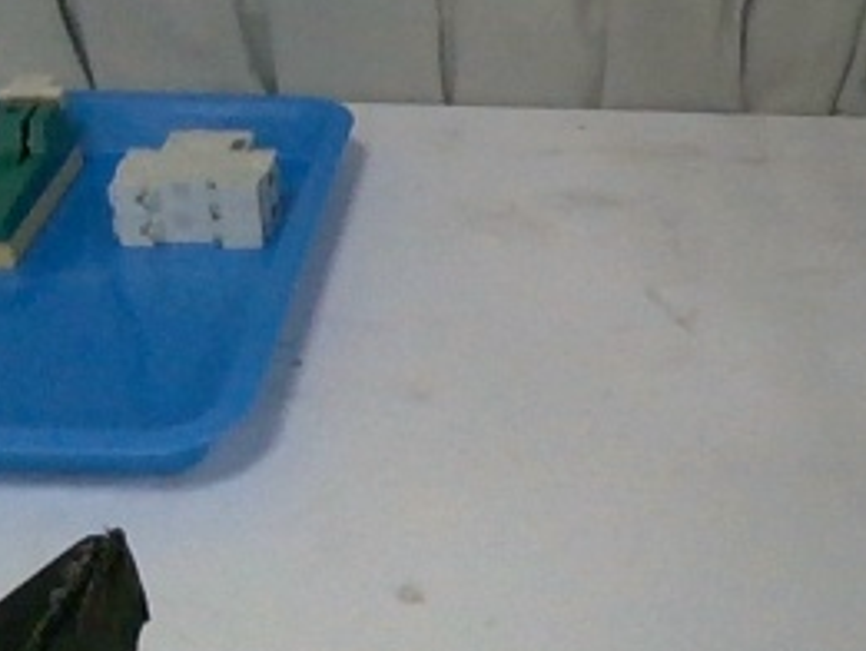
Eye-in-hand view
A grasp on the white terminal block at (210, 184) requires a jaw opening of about 0.082 m.
